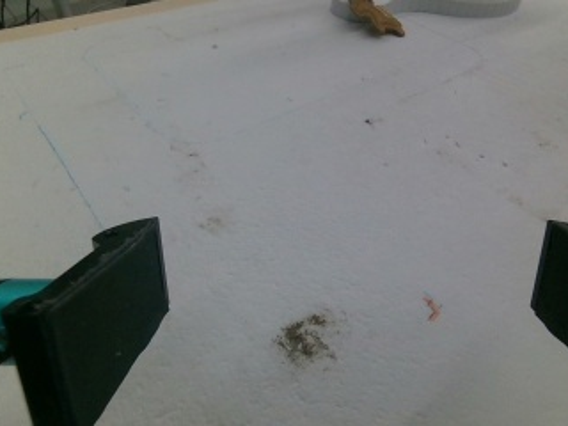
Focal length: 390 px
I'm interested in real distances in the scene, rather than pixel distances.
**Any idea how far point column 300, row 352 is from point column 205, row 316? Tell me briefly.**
Best guess: 1.6 in.

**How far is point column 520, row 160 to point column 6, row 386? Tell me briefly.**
Best guess: 10.8 in.

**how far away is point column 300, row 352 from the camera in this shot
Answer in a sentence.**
The depth is 5.9 in.

